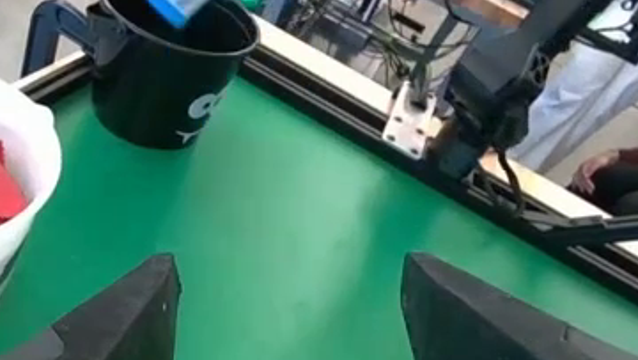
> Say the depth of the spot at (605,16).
The camera is 184.8 cm from the spot at (605,16).
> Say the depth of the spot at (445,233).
The camera is 62.1 cm from the spot at (445,233).
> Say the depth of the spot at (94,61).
The camera is 48.8 cm from the spot at (94,61).
